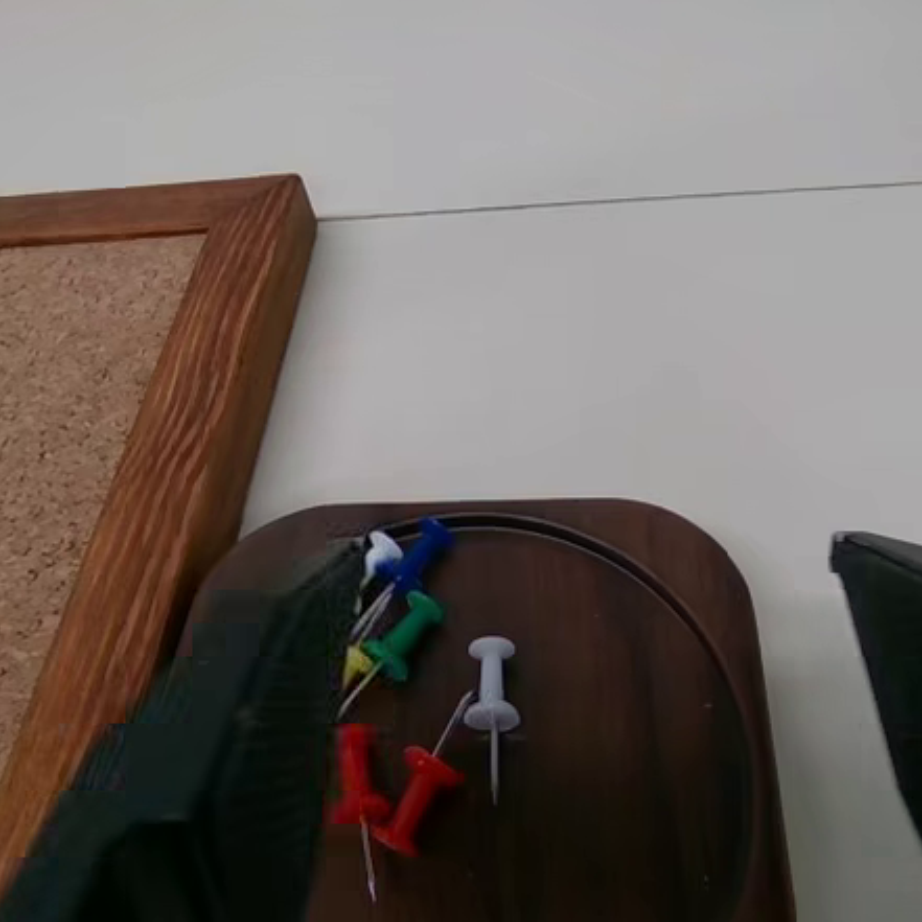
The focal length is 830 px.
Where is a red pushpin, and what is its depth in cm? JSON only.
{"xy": [431, 772], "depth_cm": 12.3}
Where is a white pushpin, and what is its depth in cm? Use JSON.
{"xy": [492, 713], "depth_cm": 12.6}
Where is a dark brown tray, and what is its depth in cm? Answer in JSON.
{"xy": [626, 866], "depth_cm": 11.5}
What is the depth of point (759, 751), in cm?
12.0
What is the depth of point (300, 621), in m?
0.078
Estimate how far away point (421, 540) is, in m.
0.145
